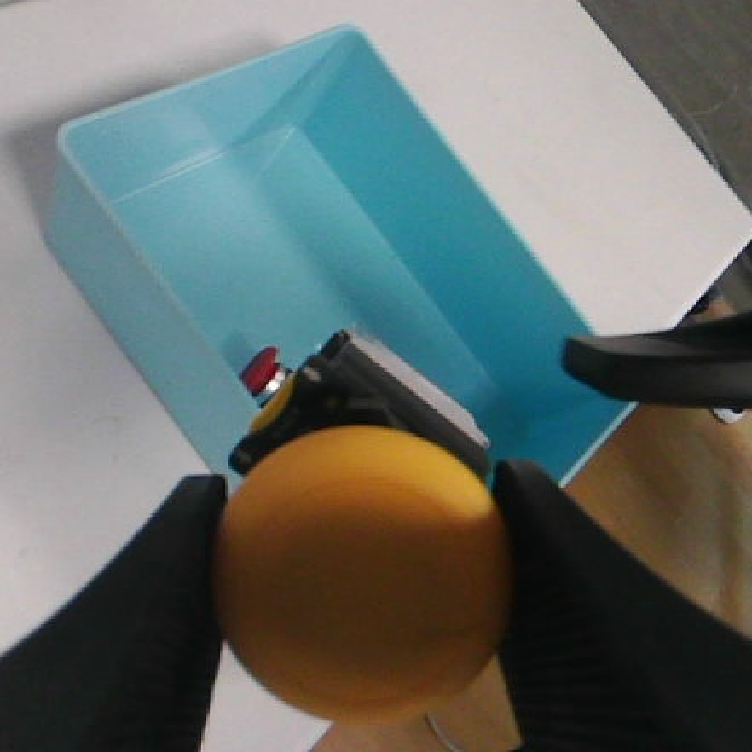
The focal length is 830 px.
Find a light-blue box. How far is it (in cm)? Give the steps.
Pixel: (270, 202)
Endpoints: (169, 409), (476, 183)
Size in pixels = √((476 − 169)² + (409 − 183)²) = 381 px
Real size ≈ 25.1 cm
Distance from the camera = focal length × real size ÷ size in pixels = 830 × 25.1 ÷ 381 = 54.7 cm
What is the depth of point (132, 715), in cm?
7.5
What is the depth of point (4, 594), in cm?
42.5
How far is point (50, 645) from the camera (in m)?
0.077
